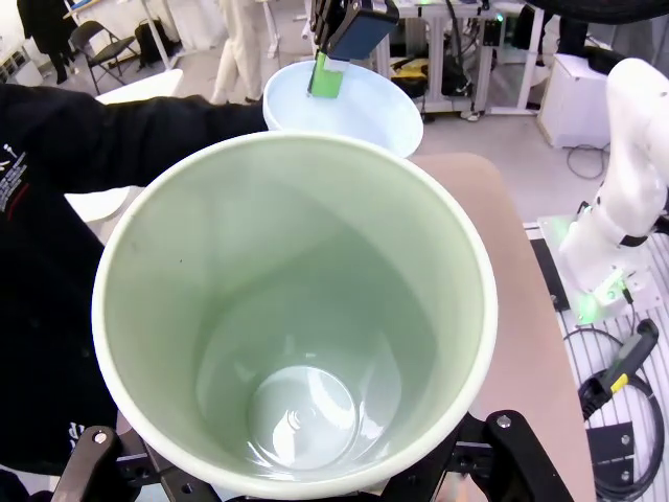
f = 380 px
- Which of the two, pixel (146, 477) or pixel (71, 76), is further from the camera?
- Pixel (71, 76).
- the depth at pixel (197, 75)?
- 2.77 m.
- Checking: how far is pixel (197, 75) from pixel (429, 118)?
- 1.95 m.
